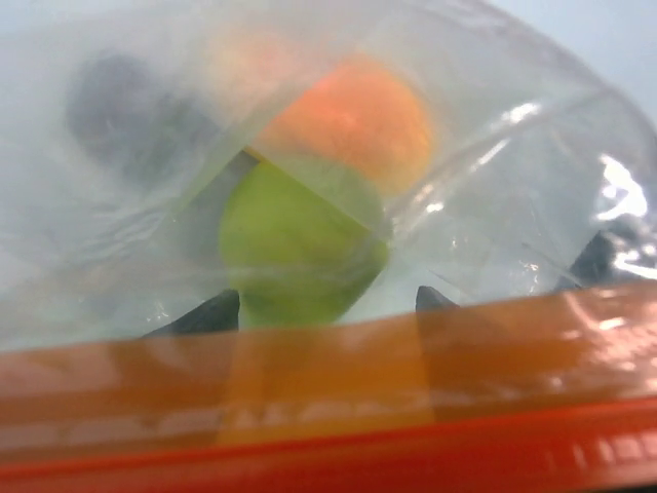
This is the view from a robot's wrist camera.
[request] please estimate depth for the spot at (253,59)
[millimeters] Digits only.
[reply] 208
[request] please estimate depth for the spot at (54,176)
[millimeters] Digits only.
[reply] 177
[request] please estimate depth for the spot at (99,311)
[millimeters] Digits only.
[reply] 178
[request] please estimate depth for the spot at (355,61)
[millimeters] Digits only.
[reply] 226
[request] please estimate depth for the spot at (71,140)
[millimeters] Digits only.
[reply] 179
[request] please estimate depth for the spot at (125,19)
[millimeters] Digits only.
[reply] 189
